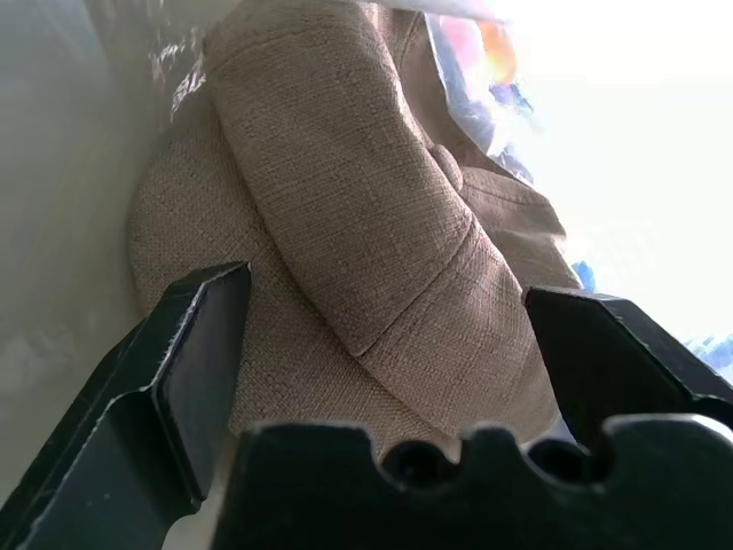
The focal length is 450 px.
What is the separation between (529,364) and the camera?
0.12 meters

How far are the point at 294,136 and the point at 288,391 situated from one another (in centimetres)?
5.8

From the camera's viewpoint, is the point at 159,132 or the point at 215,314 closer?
the point at 215,314

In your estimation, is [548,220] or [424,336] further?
[548,220]

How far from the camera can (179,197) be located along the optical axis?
104 millimetres

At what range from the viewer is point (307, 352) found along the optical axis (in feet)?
0.34

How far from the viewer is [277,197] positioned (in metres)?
0.10

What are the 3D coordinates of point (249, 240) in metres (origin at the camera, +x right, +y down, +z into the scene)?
(-0.025, -0.007, 0.103)

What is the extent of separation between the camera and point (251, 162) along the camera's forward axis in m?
0.10

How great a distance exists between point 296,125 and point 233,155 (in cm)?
1.7

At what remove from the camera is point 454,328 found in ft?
0.35

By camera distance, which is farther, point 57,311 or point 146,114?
point 146,114

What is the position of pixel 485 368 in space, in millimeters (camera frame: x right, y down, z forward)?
(31, 24, 112)

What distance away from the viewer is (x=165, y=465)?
0.203ft

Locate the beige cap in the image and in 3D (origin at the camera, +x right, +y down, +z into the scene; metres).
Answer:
(367,218), at (0.001, -0.012, 0.100)

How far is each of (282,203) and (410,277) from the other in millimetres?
33

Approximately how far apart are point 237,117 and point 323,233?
3.4cm

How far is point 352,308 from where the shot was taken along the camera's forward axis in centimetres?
10.0
